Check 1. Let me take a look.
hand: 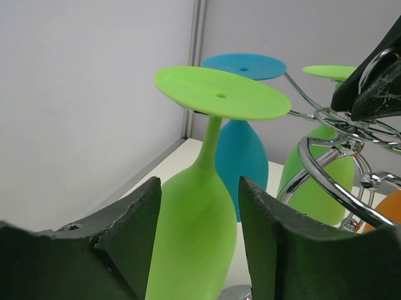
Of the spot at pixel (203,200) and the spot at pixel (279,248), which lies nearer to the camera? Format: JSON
{"value": "spot at pixel (279,248)"}
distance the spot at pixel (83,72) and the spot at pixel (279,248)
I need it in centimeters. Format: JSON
{"value_cm": 42.3}
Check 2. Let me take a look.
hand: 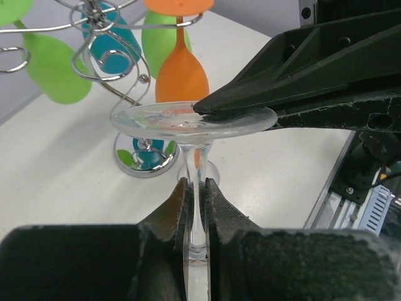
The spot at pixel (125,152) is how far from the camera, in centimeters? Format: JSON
{"value_cm": 54.0}
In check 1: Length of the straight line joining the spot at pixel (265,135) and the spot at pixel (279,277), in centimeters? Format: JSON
{"value_cm": 73.4}
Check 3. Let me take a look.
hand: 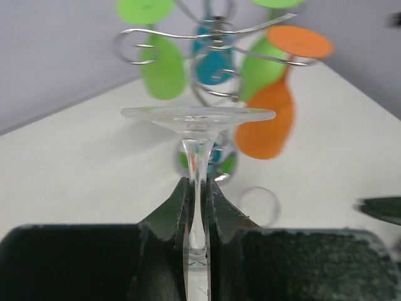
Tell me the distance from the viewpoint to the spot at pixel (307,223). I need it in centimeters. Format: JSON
{"value_cm": 50.8}
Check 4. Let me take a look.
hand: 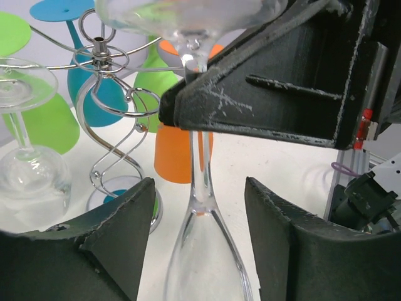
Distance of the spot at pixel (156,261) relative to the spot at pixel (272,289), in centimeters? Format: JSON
{"value_cm": 38.8}
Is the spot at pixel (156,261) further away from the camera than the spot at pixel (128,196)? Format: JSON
{"value": true}
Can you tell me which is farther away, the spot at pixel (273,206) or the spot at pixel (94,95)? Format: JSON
{"value": "spot at pixel (94,95)"}
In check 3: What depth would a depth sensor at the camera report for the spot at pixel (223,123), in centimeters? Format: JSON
{"value_cm": 11.2}
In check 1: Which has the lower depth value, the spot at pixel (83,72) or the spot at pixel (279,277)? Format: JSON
{"value": "spot at pixel (279,277)"}
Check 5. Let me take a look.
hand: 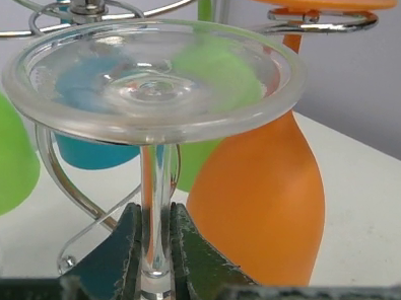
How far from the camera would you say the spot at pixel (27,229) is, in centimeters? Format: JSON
{"value_cm": 48.5}
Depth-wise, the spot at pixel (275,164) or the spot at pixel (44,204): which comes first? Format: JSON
{"value": "spot at pixel (275,164)"}
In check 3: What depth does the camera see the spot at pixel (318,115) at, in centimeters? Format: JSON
{"value_cm": 66.2}
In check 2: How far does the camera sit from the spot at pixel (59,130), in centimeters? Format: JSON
{"value_cm": 58.4}
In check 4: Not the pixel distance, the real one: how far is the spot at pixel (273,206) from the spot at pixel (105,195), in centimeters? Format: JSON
{"value_cm": 45.7}
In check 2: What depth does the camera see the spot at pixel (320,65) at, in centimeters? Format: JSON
{"value_cm": 10.3}
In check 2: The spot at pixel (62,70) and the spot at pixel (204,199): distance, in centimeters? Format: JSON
{"value_cm": 34.5}
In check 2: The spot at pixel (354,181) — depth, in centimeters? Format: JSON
{"value_cm": 52.0}
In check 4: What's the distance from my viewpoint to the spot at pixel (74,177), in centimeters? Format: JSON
{"value_cm": 52.7}
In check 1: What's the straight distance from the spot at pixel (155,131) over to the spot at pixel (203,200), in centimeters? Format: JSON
{"value_cm": 53.4}
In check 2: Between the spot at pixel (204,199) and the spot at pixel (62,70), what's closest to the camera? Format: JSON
{"value": "spot at pixel (204,199)"}
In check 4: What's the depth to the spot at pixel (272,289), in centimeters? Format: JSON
{"value_cm": 8.9}
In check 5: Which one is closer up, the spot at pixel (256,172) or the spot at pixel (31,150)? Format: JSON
{"value": "spot at pixel (256,172)"}
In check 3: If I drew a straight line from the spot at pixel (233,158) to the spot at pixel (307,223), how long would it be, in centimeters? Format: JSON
{"value_cm": 20.9}
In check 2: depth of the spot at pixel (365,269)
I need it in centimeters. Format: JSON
{"value_cm": 3.1}
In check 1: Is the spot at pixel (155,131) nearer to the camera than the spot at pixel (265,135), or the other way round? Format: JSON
{"value": "spot at pixel (155,131)"}
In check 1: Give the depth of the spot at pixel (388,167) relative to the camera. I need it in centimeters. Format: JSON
{"value_cm": 67.9}
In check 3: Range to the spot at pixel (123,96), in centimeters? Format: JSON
{"value_cm": 68.5}
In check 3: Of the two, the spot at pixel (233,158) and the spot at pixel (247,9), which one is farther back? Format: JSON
{"value": "spot at pixel (247,9)"}
